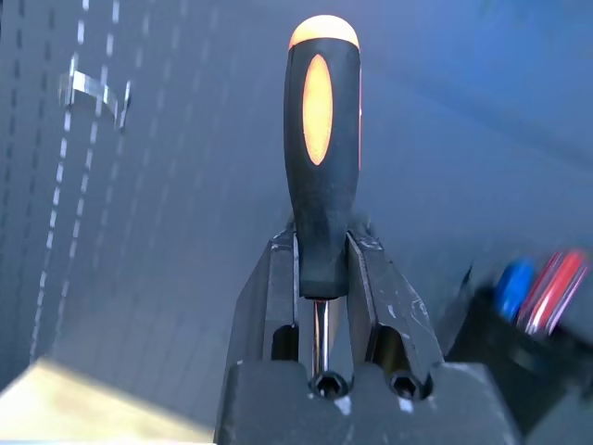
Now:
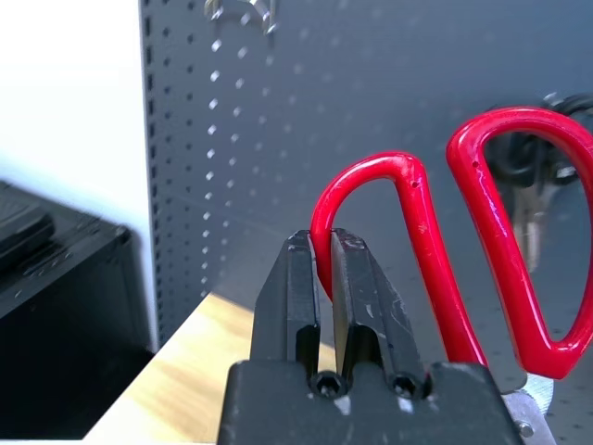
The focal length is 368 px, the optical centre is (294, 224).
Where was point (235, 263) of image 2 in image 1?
[72, 331]
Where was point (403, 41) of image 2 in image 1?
[235, 157]
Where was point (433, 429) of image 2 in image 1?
on the gripper
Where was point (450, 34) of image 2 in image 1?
[270, 159]
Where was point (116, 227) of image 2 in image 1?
out of view
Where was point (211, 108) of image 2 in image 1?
[58, 179]
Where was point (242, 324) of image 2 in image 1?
[72, 396]
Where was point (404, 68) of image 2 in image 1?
[235, 177]
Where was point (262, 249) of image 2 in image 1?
[102, 319]
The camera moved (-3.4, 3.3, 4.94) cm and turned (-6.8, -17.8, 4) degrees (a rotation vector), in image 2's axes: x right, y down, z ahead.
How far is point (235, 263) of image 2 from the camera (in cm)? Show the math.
Same point in image 1: (72, 331)
Lens distortion: small
Without the rotation = (72, 331) rotated by (6.8, 17.8, -4) degrees = (216, 285)
Disparity in y = 285 - 263 = 22 px
Pixels from centre = 285 - 224 = 61 px
Depth = (focal length · move down - pixels from centre · move ahead) / disparity = (368 · 3.3 - 61 · 4.94) / 22 = (1214.4 - 301.34) / 22 = 913.06 / 22 = 41.5 cm
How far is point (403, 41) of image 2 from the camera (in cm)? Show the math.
Same point in image 1: (235, 157)
Lens distortion: small
Without the rotation = (235, 157) rotated by (6.8, 17.8, -4) degrees = (344, 111)
Disparity in y = 111 - 41 = 70 px
Pixels from centre = 111 - 224 = -113 px
Depth = (focal length · move down - pixels from centre · move ahead) / disparity = (368 · 3.3 - (-113) · 4.94) / 70 = (1214.4 - (-558.22)) / 70 = 1772.62 / 70 = 25.3 cm
